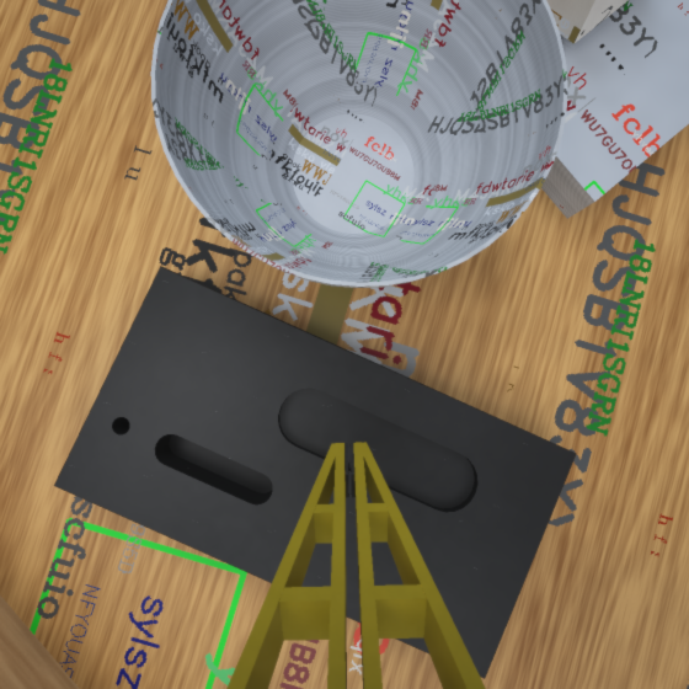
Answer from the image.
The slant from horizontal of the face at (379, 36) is 53°.
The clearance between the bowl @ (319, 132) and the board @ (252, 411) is 0.025 meters.
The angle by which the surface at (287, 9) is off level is 59°.
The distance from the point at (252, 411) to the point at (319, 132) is 0.122 meters.
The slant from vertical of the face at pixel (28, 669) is 0°.
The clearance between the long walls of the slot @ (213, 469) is 0.012 meters.
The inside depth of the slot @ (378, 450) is 0.004 meters.
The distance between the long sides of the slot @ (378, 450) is 0.023 meters.
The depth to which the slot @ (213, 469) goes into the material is 0.013 meters.
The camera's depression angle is 87°.
